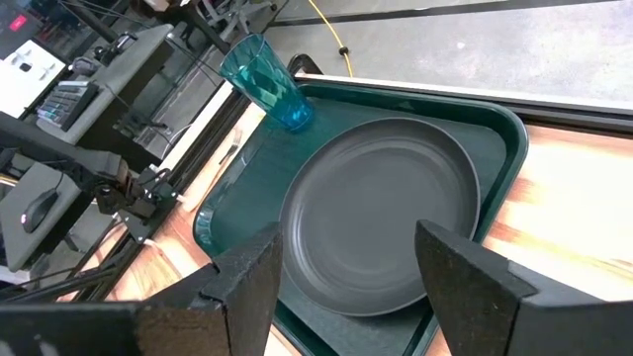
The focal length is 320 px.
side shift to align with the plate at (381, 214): right: 2.4 in
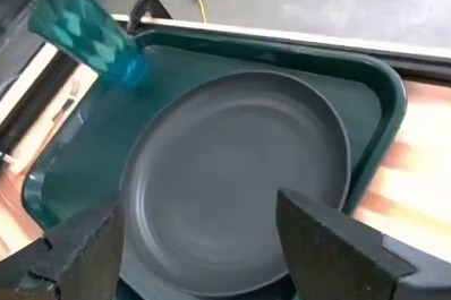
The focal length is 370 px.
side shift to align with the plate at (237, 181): right: 2.4 in
